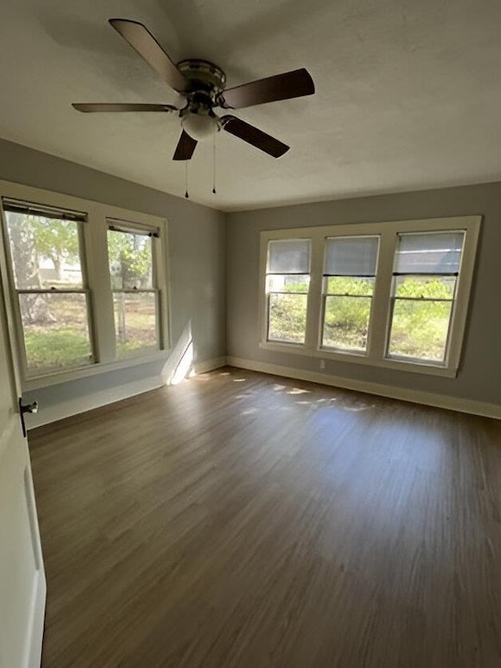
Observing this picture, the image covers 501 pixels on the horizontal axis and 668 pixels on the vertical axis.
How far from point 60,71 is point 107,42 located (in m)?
0.44

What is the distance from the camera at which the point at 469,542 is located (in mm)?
1775

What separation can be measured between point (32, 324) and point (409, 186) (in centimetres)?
428

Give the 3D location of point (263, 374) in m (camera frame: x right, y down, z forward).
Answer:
(0.22, 0.68, 5.18)

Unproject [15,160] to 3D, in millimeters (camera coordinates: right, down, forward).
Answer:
(-2039, -1504, 2927)

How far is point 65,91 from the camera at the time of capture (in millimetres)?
2115

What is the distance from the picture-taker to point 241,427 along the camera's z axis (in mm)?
3253

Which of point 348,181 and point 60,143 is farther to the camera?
point 348,181

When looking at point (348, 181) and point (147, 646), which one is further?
point (348, 181)

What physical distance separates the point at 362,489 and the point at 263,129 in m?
2.80

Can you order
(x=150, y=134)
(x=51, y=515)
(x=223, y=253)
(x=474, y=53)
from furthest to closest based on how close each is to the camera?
(x=223, y=253) → (x=150, y=134) → (x=51, y=515) → (x=474, y=53)

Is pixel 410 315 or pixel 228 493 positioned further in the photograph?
pixel 410 315

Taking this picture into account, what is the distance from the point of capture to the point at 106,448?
2.82 metres

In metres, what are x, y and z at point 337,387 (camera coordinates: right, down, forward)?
(1.28, 0.80, 4.55)

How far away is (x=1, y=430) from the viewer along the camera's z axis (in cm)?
101

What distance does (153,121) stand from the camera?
2400 mm

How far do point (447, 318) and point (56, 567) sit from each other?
14.0 feet

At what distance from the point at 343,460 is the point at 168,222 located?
11.8ft

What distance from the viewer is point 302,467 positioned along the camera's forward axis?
254cm

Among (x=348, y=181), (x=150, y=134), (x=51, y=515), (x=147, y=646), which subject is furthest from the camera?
(x=348, y=181)

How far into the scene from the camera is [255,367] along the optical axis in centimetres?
537

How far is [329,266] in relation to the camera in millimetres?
4555

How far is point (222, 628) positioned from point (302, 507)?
0.89 meters
